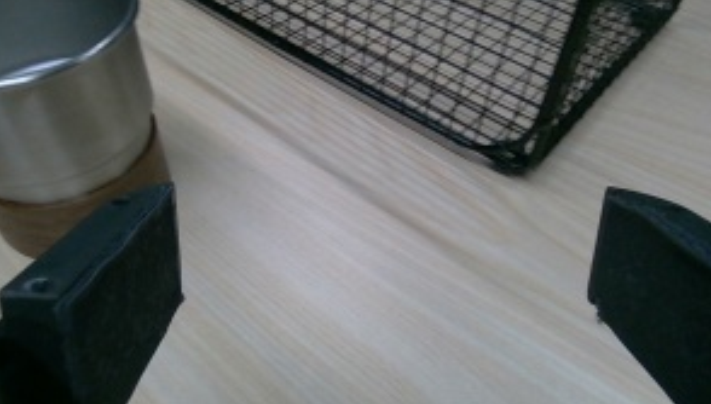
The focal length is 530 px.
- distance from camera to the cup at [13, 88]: 0.134 m
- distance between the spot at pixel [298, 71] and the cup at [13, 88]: 0.168 m
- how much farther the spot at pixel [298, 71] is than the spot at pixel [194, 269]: 0.088 m
